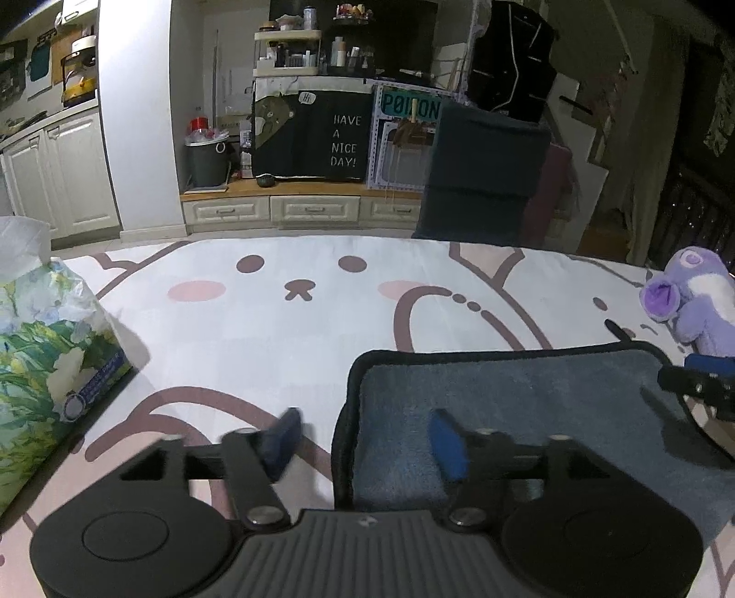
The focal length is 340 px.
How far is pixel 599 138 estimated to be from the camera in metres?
1.528

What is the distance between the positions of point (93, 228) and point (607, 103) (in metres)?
3.293

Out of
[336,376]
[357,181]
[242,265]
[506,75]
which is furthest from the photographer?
[357,181]

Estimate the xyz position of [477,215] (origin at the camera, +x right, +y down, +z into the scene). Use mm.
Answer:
(345, -374, 983)

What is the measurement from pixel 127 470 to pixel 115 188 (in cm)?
210.6

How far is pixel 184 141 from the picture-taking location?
1465mm

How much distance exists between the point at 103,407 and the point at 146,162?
6.053ft

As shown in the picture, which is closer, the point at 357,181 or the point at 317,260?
the point at 317,260

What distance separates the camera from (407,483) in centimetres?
15.1

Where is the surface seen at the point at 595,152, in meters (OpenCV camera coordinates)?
(1.467, -1.171, 1.601)

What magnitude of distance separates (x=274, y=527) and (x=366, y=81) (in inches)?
71.84

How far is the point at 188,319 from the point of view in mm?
227

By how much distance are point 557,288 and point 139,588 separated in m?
0.372

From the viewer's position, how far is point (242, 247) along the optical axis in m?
0.299

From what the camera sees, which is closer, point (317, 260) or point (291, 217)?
point (317, 260)

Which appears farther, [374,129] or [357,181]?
[357,181]

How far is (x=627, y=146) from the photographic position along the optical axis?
179.4 centimetres

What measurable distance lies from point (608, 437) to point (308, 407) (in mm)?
193

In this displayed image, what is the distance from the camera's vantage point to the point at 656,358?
8.87 inches

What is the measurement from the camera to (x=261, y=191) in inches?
64.97

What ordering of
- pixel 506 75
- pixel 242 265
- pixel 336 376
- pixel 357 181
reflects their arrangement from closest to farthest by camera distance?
pixel 336 376 → pixel 242 265 → pixel 506 75 → pixel 357 181

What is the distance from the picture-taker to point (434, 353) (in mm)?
214

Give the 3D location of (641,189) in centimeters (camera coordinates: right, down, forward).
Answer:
(221.2, -117.6, 190.3)
